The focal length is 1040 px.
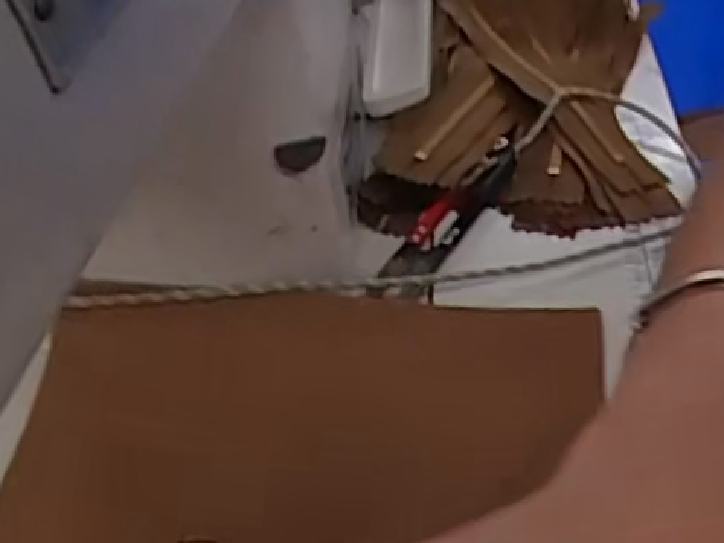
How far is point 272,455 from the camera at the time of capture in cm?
36.0

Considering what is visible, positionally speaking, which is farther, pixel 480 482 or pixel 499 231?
pixel 499 231

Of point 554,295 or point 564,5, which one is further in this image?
point 564,5

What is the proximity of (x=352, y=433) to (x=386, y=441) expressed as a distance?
0.46 inches

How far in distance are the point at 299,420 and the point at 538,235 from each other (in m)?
0.122

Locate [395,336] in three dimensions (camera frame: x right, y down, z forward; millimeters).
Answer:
(12, 22, 366)

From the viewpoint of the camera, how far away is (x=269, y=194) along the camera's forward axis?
350 mm

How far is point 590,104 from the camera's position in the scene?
0.459 meters

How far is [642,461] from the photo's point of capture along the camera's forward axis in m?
0.204

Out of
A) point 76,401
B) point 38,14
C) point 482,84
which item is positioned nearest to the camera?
point 38,14

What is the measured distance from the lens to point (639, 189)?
418 millimetres

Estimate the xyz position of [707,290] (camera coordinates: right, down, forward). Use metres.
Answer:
(0.083, 0.005, 0.243)

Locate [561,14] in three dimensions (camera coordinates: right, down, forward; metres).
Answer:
(0.101, -0.131, 0.523)

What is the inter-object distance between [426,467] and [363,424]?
0.026 meters

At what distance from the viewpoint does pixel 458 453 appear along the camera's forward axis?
1.189 feet

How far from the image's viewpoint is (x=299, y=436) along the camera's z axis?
14.20 inches

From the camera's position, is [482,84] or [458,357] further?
[482,84]

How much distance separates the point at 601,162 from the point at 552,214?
0.037 metres

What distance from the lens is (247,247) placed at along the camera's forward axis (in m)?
0.359

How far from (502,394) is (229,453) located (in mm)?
93

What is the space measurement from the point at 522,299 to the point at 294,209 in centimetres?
9.7

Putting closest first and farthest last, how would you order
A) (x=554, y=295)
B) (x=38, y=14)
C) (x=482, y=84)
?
(x=38, y=14)
(x=554, y=295)
(x=482, y=84)

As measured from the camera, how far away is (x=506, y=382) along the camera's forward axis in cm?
36.1
